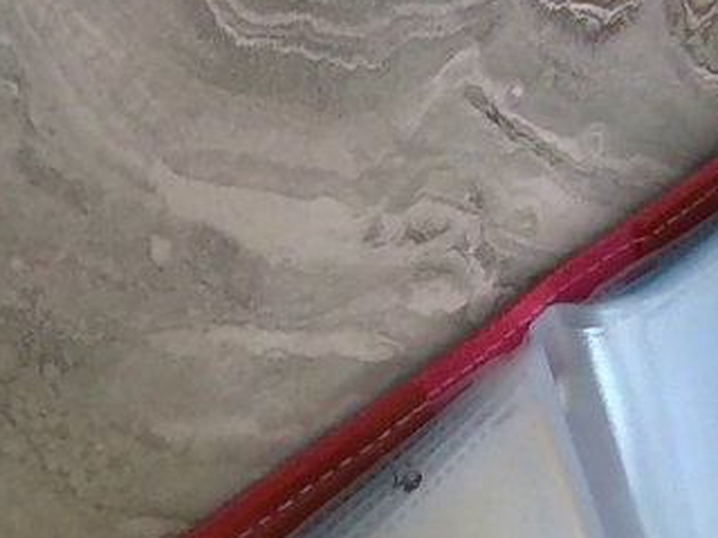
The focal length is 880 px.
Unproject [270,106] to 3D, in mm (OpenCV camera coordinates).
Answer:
(-10, -17, 96)

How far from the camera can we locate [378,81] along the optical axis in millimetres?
105

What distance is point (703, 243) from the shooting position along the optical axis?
135 mm

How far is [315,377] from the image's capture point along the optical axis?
104 mm

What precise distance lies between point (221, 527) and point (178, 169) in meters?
0.041

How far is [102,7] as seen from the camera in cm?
8.4

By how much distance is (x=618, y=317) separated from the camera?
4.83 inches

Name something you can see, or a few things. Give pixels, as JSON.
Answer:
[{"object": "clear sleeves", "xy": [716, 433]}]

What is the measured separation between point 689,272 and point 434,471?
0.162ft

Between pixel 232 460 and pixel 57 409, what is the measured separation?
22 mm

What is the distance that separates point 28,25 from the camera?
0.080 meters

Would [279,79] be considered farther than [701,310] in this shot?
No

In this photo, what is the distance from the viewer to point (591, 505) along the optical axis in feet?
0.428

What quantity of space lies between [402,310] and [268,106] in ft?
0.102

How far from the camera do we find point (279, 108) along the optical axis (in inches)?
3.82

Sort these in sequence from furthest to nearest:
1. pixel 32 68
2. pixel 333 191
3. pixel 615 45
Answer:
pixel 615 45, pixel 333 191, pixel 32 68

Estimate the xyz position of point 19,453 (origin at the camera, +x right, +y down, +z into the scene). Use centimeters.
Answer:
(-3.4, 1.8, 8.3)

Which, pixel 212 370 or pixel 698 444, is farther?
pixel 698 444
